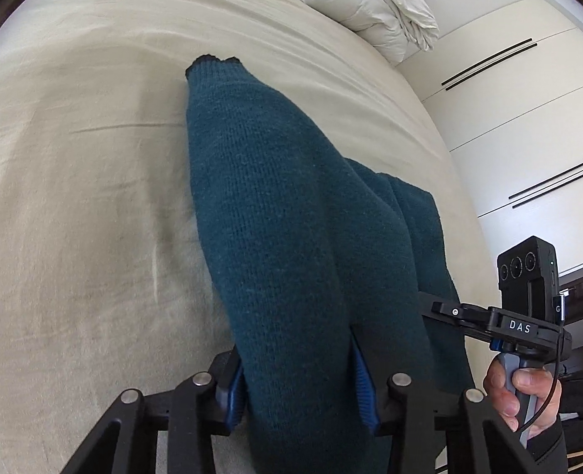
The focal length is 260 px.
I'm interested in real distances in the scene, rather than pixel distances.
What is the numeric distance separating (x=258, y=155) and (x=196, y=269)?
0.059 meters

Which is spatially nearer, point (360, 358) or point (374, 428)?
point (374, 428)

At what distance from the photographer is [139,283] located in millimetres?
94

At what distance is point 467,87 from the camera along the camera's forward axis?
1269 mm

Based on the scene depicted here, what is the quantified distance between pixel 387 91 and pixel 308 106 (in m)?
0.430

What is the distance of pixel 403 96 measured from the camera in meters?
0.661

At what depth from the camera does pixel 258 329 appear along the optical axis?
0.080m

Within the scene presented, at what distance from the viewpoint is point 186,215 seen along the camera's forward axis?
12.0 cm

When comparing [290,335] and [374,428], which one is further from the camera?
[290,335]

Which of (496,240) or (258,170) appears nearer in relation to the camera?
(258,170)

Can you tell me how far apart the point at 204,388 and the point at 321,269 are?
0.057 m

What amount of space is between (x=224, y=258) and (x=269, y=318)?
0.088 feet

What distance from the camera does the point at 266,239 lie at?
0.284 ft

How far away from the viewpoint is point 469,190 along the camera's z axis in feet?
4.360

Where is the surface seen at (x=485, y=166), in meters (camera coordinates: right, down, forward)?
(1.210, -0.488, 1.228)

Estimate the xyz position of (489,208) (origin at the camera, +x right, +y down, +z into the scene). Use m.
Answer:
(1.199, -0.212, 1.212)

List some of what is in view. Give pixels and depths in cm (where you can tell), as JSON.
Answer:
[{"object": "sweater", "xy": [282, 235], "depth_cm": 8.8}, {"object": "bed", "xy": [71, 184]}]

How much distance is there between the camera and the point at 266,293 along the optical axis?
8.2 centimetres
